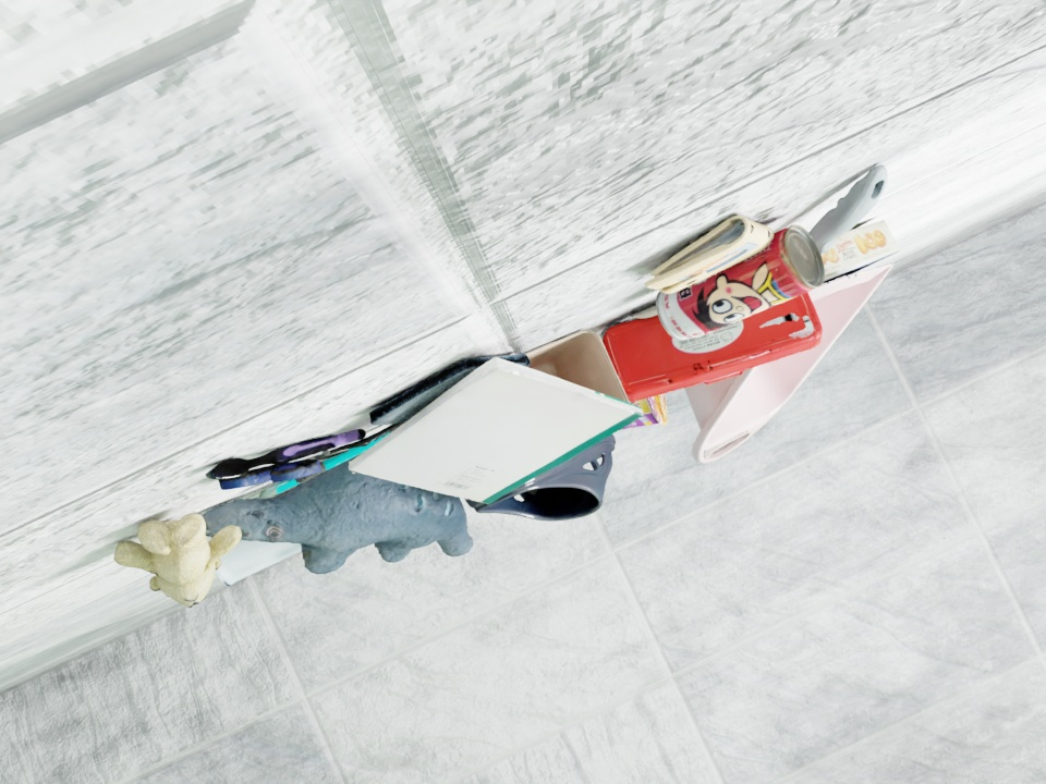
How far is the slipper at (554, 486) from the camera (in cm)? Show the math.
Opposite edges: (471, 506), (615, 439)
Physical span across the view ≈ 17.2 cm
Apparent span = √((615 − 471)² + (506 − 439)²) = 159 px
Focal length ≈ 1000 px
Depth = focal length × physical span / apparent span = 1000 × 17.2 / 159 = 108.2 cm
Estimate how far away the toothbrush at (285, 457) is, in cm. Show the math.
Opposite edges: (206, 474), (365, 434)
Physical span across the view ≈ 12.5 cm
Apparent span = √((365 − 206)² + (474 − 434)²) = 164 px
Depth = focal length × physical span / apparent span = 1000 × 12.5 / 164 = 76.2 cm
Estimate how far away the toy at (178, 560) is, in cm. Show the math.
Opposite edges: (117, 544), (204, 598)
Physical span across the view ≈ 8.8 cm
Apparent span = √((204 − 117)² + (598 − 544)²) = 102 px
Depth = focal length × physical span / apparent span = 1000 × 8.8 / 102 = 86.3 cm
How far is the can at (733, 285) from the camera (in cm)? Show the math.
Opposite edges: (665, 329), (818, 248)
Physical span across the view ≈ 14.1 cm
Apparent span = √((818 − 665)² + (329 − 248)²) = 173 px
Depth = focal length × physical span / apparent span = 1000 × 14.1 / 173 = 81.5 cm
